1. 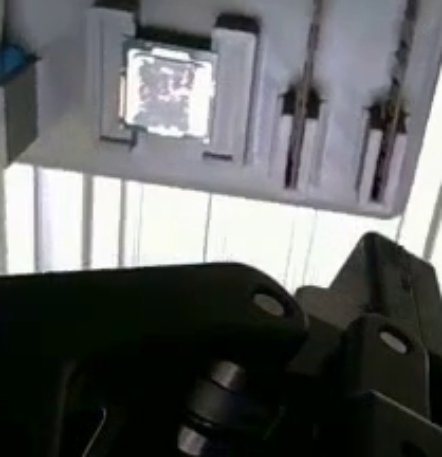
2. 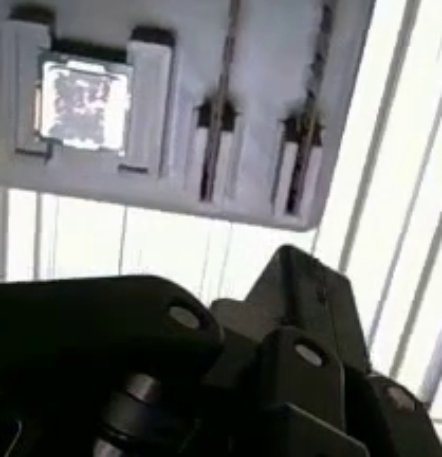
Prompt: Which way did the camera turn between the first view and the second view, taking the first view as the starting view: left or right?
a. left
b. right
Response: b. right

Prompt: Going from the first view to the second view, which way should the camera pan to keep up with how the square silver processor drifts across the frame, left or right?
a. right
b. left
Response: b. left

